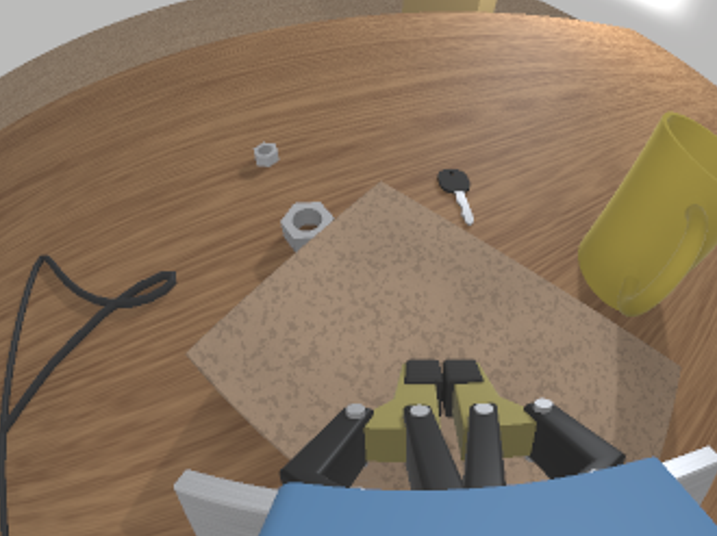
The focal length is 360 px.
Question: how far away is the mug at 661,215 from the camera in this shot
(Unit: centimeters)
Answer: Roughly 12.8 cm.

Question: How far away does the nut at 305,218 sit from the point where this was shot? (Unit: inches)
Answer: The depth is 8.2 in.

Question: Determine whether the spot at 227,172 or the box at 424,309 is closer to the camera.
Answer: The box at 424,309 is closer.

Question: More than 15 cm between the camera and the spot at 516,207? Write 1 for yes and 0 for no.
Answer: 1

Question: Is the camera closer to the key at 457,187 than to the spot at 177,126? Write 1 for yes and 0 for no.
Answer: 1

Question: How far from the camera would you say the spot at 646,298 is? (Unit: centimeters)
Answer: Maybe 12.3 cm.

